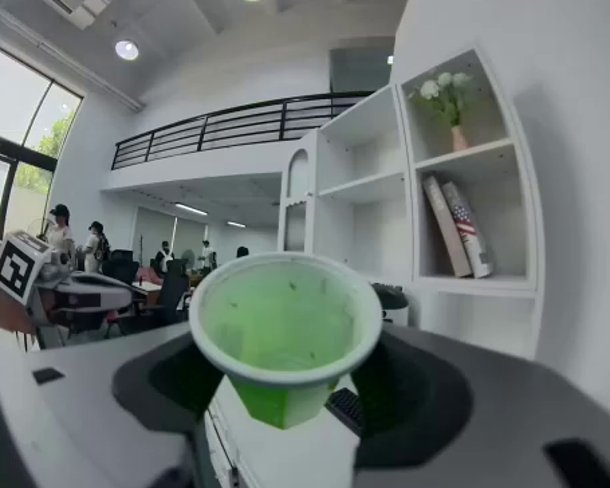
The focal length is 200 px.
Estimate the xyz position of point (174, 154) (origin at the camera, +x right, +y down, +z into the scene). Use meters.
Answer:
(-2.412, -1.606, 3.083)

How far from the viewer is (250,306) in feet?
0.364

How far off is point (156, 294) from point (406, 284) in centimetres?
379.5

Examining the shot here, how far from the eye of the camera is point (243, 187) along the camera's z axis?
3.641 metres

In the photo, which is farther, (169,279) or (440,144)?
(169,279)

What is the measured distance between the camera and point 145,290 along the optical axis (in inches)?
113.50

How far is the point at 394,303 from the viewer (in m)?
1.529

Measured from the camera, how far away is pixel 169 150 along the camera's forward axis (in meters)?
3.201

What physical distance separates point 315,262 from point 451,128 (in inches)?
27.43

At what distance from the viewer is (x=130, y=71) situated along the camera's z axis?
3.078m

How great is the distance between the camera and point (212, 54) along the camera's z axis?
3.055 metres

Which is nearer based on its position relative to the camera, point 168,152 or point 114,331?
point 114,331

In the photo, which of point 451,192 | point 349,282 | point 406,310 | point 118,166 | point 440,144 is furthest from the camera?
point 118,166

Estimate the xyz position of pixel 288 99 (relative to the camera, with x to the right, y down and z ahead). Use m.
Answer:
(-0.227, -2.248, 2.685)

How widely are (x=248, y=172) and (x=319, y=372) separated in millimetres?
2783

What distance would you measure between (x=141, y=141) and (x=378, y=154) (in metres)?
5.203

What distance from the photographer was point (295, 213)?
3.151 ft

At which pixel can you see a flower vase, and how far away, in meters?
(445, 102), 0.441 meters
